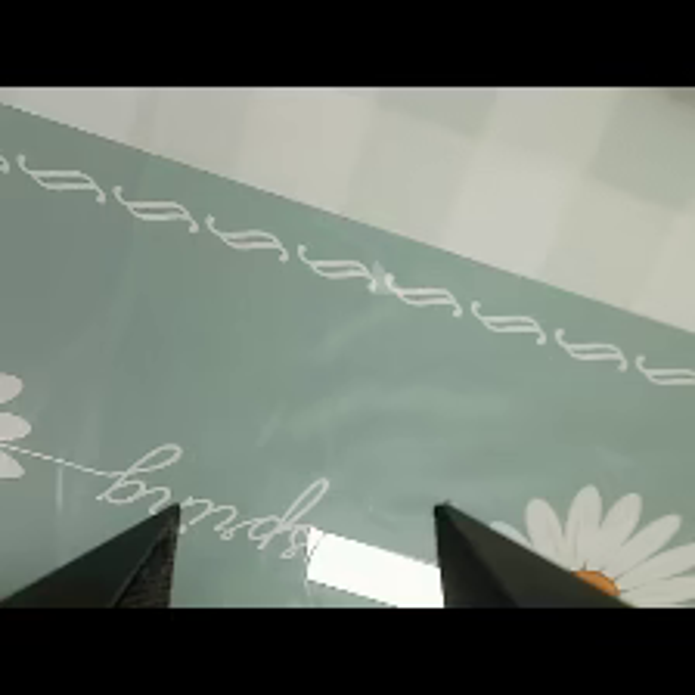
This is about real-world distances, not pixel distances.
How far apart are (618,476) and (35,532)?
0.268m

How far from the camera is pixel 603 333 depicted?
0.294 m

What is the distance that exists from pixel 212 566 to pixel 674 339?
9.06 inches

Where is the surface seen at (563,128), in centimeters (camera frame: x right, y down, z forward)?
(9.7, -9.5, 26.4)

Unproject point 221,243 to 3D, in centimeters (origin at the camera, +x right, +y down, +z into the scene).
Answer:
(-3.2, -5.7, 28.5)

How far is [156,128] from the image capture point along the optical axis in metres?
0.267

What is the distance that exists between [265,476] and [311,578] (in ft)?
0.198

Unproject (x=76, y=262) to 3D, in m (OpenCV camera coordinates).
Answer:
(-0.092, -0.050, 0.289)

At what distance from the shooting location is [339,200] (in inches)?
10.89

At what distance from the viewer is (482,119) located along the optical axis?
263mm

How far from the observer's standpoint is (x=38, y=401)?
0.314 metres

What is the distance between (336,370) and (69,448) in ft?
0.410

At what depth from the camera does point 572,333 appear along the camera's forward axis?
294 mm

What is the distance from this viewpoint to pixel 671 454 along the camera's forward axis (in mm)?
316

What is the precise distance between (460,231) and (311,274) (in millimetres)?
61

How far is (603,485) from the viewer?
31.9cm

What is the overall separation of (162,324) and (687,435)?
0.765 ft

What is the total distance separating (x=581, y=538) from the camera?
328 millimetres
